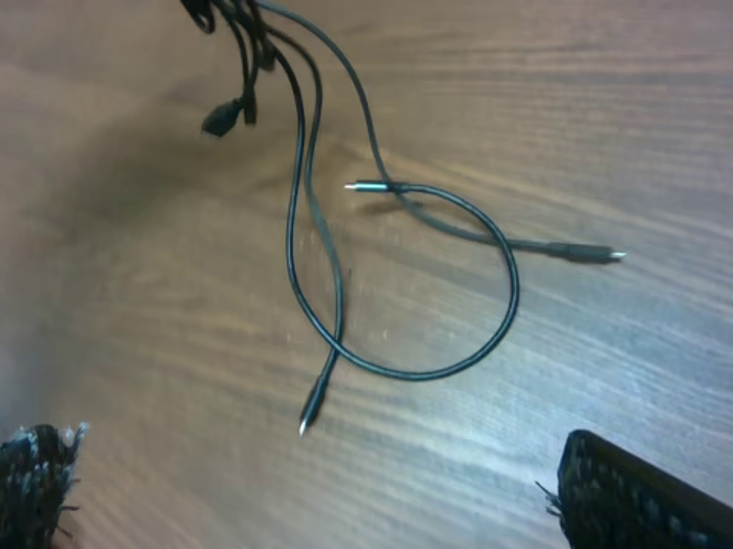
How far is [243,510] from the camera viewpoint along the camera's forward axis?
1.019 feet

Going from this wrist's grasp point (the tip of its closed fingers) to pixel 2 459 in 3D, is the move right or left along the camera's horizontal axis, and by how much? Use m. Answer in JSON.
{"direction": "left", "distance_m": 0.048}

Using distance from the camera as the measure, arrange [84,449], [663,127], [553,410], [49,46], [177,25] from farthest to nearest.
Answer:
[49,46], [177,25], [84,449], [663,127], [553,410]

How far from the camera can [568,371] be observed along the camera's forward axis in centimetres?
29.0

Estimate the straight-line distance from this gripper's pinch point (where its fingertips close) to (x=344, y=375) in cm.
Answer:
23.4

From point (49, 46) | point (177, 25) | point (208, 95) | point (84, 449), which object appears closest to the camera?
point (84, 449)

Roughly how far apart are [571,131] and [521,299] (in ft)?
0.408

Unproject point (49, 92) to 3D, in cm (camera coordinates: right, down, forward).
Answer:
(-38.6, -22.3, 56.6)

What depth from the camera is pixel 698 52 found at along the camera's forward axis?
342mm

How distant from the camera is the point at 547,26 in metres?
0.385

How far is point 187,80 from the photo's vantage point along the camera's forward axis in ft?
1.612

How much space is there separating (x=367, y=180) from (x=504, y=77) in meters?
0.128

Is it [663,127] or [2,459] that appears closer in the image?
[2,459]

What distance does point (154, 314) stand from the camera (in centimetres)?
39.0

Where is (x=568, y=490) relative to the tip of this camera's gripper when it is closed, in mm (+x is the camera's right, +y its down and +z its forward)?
(46, 6, 1)

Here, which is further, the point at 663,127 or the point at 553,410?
the point at 663,127

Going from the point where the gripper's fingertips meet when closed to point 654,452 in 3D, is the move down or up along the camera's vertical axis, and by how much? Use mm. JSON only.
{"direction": "down", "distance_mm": 56}

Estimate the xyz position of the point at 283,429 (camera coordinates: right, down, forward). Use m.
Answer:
(-0.055, 0.102, 0.324)

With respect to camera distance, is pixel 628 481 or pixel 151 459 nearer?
pixel 628 481

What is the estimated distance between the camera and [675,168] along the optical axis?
0.317 metres

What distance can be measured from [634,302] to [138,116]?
1.552 feet

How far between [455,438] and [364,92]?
280 mm

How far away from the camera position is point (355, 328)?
1.104 ft

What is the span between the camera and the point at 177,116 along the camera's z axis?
0.475 meters

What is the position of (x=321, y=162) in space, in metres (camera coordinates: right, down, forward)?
(-0.037, -0.091, 0.398)

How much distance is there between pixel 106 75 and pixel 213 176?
244mm

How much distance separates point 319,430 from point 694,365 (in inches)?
8.35
